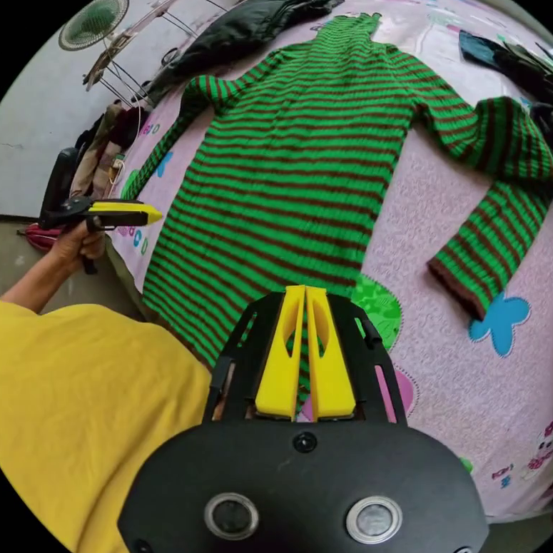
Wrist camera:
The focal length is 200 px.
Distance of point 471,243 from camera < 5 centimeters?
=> no
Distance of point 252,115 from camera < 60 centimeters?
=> yes
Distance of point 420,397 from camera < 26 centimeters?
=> yes
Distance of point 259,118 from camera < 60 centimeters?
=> yes
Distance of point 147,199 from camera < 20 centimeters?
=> no
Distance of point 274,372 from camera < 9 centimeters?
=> yes
